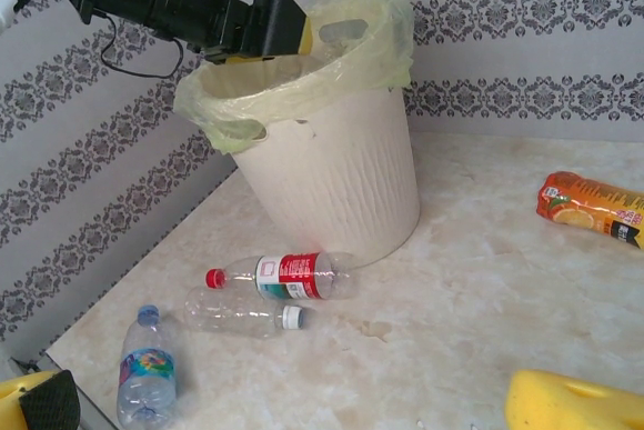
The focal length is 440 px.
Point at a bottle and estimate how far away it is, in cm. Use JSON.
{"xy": [147, 380], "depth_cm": 53.3}
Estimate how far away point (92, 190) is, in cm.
83.5
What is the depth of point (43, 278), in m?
0.80
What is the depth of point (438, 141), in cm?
78.8
